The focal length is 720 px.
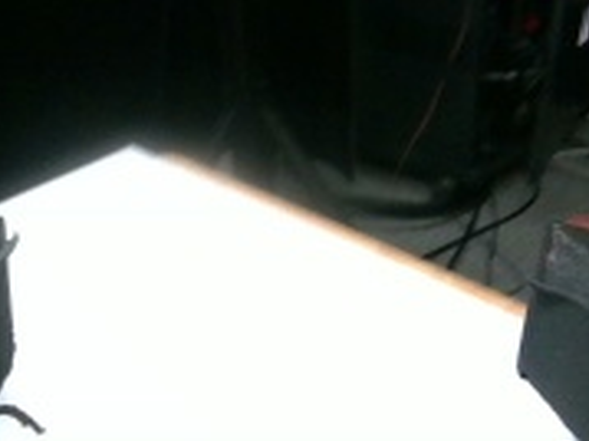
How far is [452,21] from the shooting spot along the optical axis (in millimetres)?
1548

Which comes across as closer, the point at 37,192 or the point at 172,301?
the point at 172,301

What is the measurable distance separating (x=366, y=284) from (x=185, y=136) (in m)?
1.279

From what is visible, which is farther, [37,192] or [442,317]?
[37,192]

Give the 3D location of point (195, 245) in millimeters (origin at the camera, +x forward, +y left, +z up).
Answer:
(618, 87, -22)

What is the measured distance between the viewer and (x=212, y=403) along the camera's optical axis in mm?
459

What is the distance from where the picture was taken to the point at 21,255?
61.0 cm

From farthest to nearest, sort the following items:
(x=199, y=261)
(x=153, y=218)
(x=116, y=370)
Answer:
(x=153, y=218)
(x=199, y=261)
(x=116, y=370)

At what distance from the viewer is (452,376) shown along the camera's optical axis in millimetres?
479

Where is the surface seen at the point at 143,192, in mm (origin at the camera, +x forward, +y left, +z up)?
(702, 152, 28)

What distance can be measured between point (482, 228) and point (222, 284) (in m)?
1.329

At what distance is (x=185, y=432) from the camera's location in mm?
437

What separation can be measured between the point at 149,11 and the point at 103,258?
1.085 meters

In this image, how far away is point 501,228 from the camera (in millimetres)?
1801

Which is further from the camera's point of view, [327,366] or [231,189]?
[231,189]

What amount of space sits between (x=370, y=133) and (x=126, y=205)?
113.3 centimetres

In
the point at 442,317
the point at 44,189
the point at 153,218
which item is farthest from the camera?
the point at 44,189

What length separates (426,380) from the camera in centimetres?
47.7

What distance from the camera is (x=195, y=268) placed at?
589 mm

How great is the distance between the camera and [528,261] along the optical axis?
5.517 feet

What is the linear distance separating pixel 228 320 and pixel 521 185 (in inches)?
61.92

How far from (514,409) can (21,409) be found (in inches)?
12.34

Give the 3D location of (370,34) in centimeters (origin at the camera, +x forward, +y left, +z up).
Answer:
(160.2, -15.8, 40.4)
